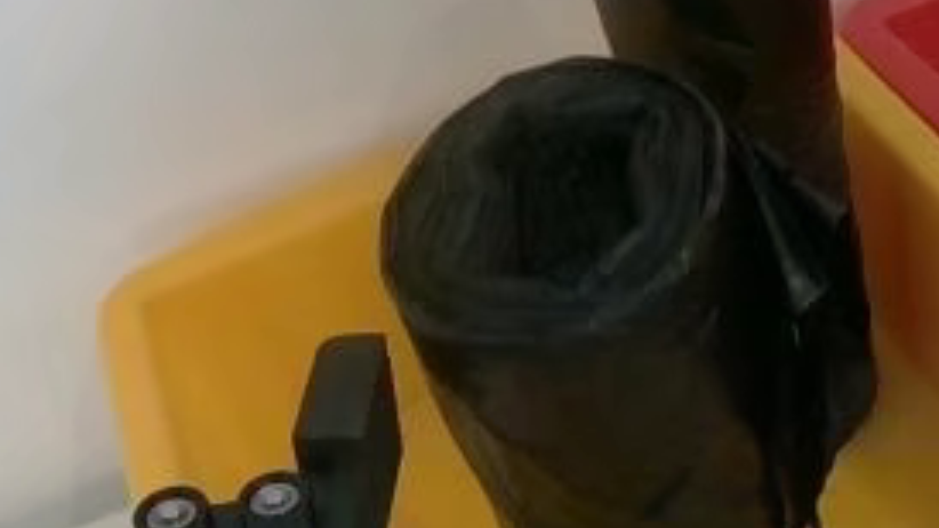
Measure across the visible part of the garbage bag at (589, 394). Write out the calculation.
True size ≈ 4.4 cm
Opposite edges: (450, 429), (796, 344)
Size in pixels = √((796 - 450)² + (429 - 344)²) = 356 px
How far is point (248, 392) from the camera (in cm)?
32.5
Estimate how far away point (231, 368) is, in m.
0.321
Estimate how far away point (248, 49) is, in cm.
29.5
